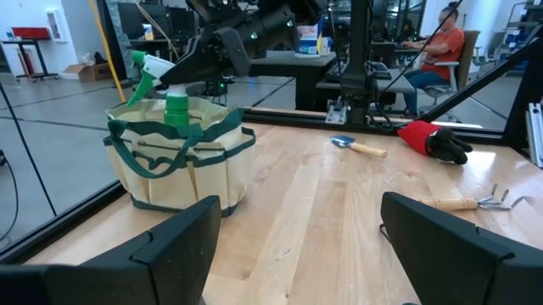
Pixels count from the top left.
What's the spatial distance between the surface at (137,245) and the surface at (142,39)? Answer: roughly 501.3 cm
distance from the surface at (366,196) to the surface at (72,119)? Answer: roughly 422.4 cm
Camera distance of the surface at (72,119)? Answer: roughly 356.9 cm
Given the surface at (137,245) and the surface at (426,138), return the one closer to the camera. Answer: the surface at (137,245)
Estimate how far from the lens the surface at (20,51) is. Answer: roughly 485.3 cm
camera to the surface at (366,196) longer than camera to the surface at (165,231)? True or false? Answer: true
